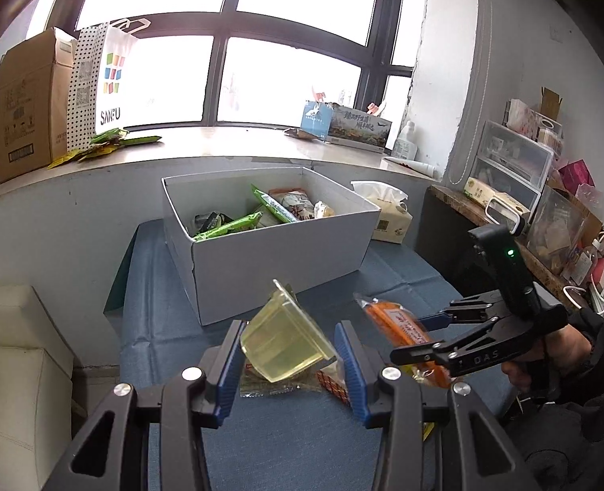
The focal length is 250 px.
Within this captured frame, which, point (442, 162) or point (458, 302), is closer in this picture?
point (458, 302)

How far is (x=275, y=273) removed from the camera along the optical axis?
0.296 meters

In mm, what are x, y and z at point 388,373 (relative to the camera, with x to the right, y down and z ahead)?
(30, 43, 72)

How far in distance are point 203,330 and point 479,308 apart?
31.7cm

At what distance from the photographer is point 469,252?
118.8 cm

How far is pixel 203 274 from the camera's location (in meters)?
0.231

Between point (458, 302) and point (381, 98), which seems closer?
point (458, 302)

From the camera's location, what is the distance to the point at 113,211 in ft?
1.291

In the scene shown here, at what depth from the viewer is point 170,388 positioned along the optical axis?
6.0 cm

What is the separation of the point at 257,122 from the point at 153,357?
99.8 centimetres

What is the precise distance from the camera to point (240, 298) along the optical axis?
11.13 inches

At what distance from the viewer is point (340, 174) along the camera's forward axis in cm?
59.3

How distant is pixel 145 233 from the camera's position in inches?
16.09

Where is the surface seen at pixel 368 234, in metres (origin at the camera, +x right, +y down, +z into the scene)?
(0.108, -0.019, 0.387)

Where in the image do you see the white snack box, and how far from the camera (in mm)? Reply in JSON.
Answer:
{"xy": [273, 262], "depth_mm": 284}

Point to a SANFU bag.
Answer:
(105,90)

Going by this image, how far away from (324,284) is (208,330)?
190 mm

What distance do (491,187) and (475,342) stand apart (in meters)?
0.929

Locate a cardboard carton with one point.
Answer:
(25, 114)

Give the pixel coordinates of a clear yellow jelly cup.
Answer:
(283, 342)

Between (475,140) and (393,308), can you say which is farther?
(475,140)
